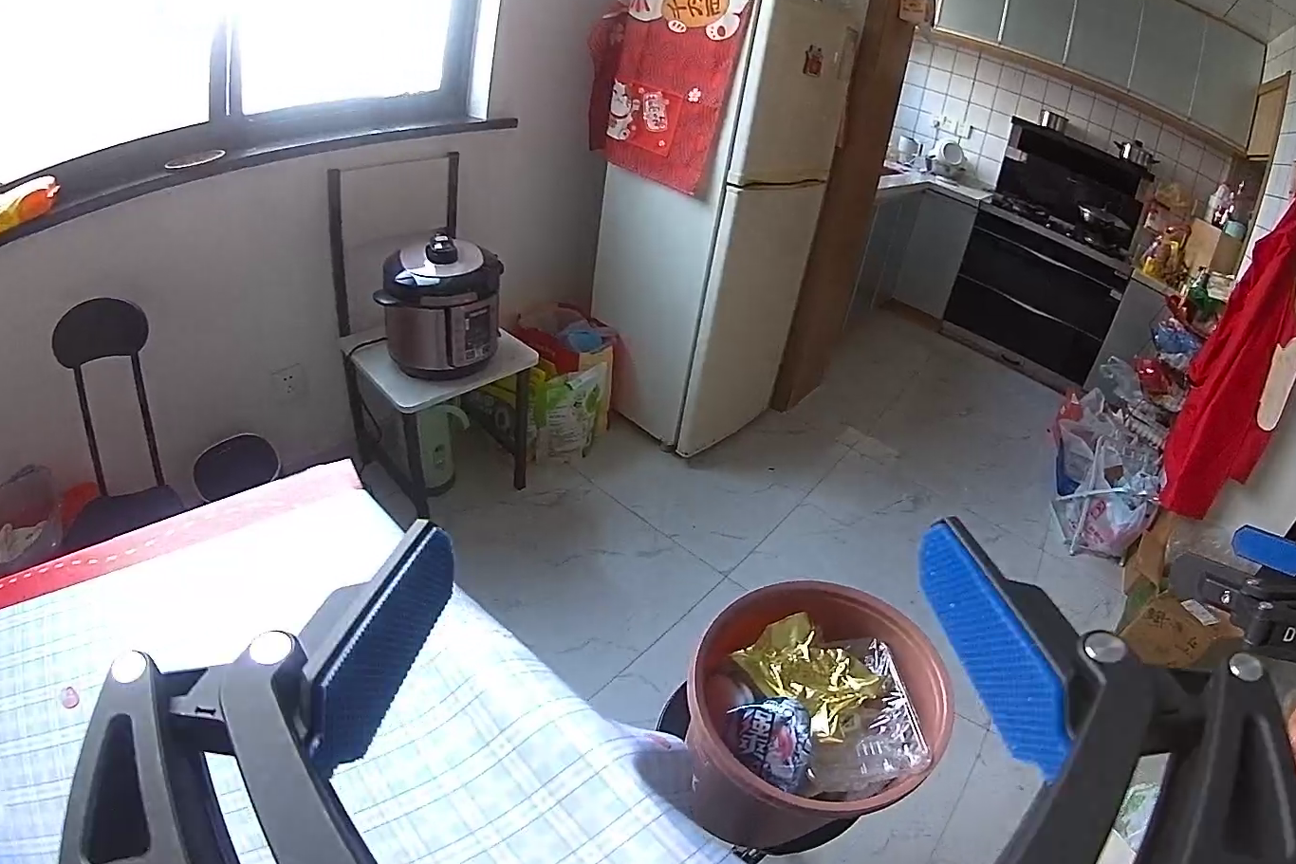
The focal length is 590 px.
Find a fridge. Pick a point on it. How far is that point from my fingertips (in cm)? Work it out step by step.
Where the fingertips would meet: at (688, 517), depth ≈ 13.1 cm
Fridge: at (736, 212), depth ≈ 142.3 cm
Forward = object depth - fingertip depth = 142.3 - 13.1 = 129.2 cm
Right of the fingertips ≈ 11.7 cm
Down from the fingertips ≈ -41.3 cm
Straight-line distance = √(forward² + right² + down²) = √(129.2² + 11.7² + (-41.3)²) = 136.1 cm
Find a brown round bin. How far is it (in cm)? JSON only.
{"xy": [824, 724], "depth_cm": 44.9}
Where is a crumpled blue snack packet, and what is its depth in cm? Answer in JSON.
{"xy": [769, 739], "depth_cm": 43.9}
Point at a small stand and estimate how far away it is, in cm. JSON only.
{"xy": [419, 391], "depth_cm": 118.5}
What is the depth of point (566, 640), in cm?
119.2
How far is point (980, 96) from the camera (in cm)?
298.1
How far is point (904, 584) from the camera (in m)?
1.49
